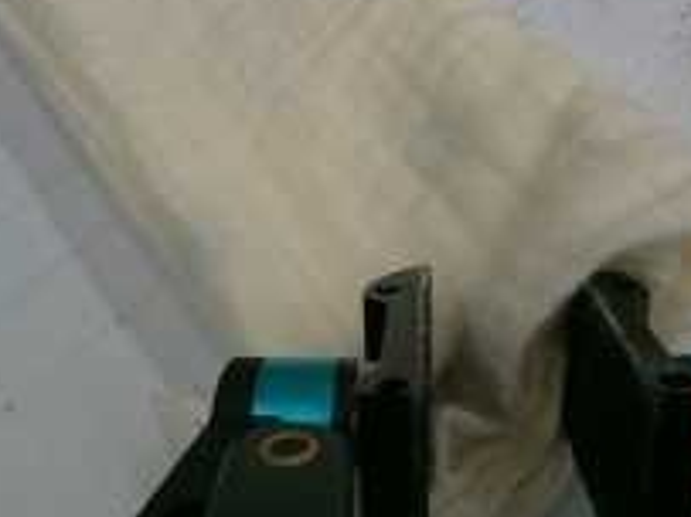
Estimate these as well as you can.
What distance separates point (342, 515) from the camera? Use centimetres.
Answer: 5.8
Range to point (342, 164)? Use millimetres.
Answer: 130
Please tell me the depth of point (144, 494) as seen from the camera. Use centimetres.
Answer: 11.4
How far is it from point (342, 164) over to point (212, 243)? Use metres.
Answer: 0.026
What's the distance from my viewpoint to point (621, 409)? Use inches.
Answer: 2.9
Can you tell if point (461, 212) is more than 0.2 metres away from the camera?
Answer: no
